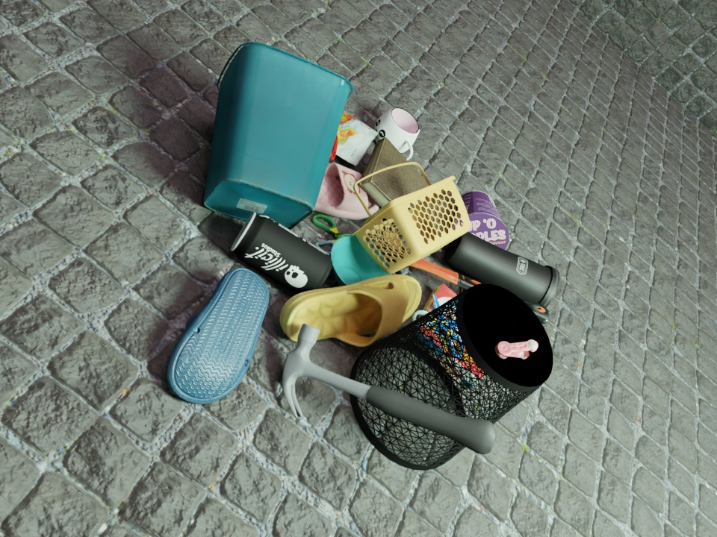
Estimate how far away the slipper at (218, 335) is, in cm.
94.8
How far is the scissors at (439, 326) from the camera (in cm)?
117.7
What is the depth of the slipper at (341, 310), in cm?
107.3
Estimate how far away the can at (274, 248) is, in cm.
107.3
